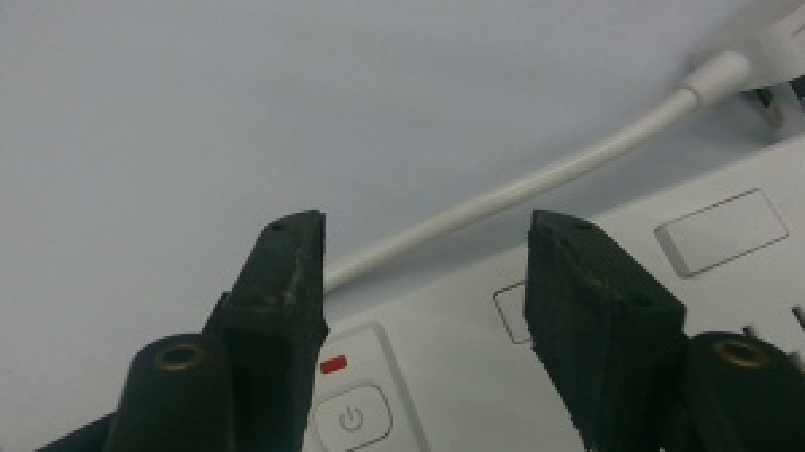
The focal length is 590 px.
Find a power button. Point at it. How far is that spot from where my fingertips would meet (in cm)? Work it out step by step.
Where the fingertips would meet: pixel (422, 256), depth: about 11.2 cm
Power button: pixel (351, 418), depth: about 14.1 cm
Ahead = object depth - fingertip depth = 14.1 - 11.2 = 2.9 cm
Right of the fingertips: about -1.5 cm
Down from the fingertips: about 4.1 cm
Total distance = sqrt(ahead^2 + right^2 + down^2) = sqrt(2.9^2 + (-1.5)^2 + 4.1^2) = 5.2 cm
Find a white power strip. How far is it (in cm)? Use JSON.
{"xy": [795, 243], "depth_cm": 14.1}
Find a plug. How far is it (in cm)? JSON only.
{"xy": [787, 30], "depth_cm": 14.6}
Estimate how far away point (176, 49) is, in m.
0.21
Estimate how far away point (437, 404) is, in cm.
14.0
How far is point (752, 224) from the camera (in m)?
0.14
